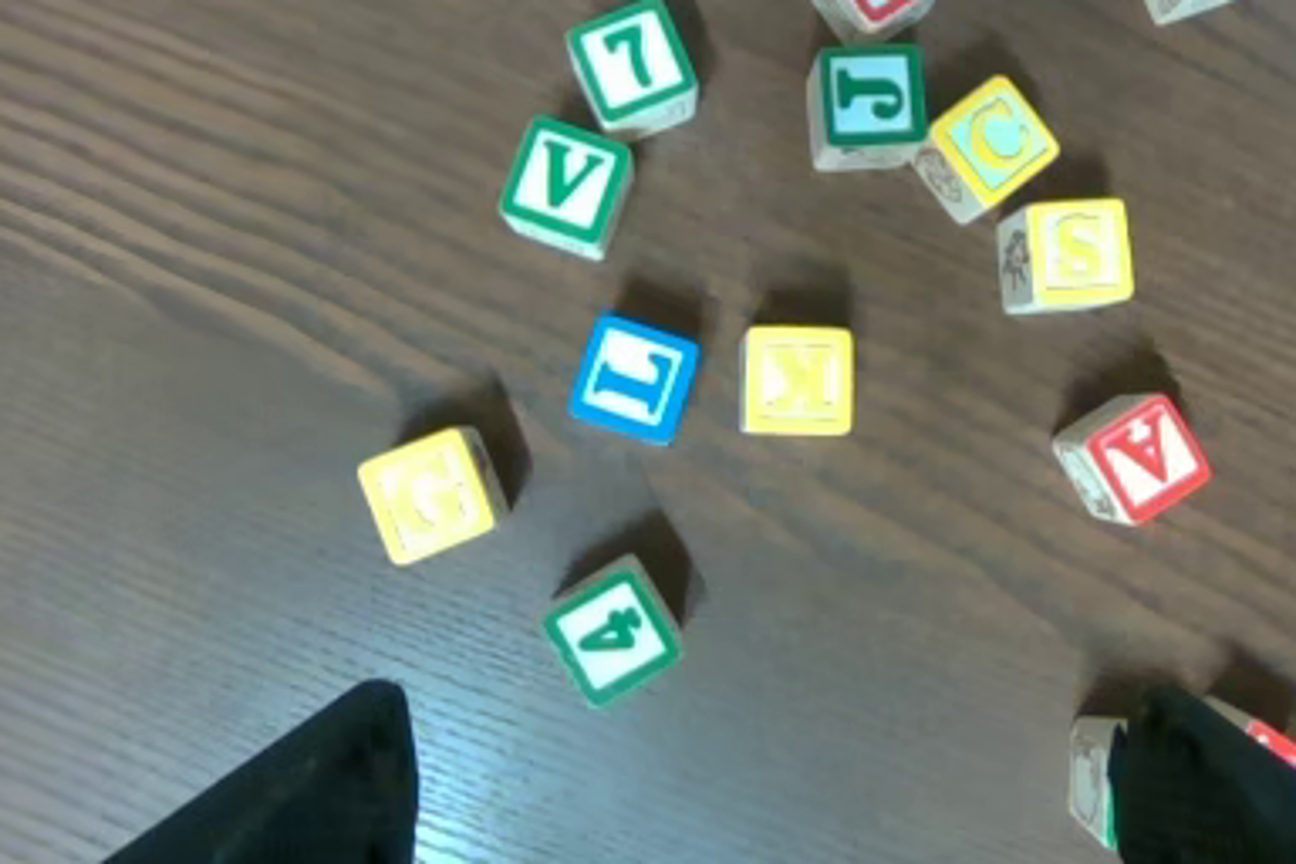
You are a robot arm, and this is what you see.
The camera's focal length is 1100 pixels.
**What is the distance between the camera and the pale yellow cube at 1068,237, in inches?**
12.7

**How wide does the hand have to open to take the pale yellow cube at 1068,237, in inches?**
1.5

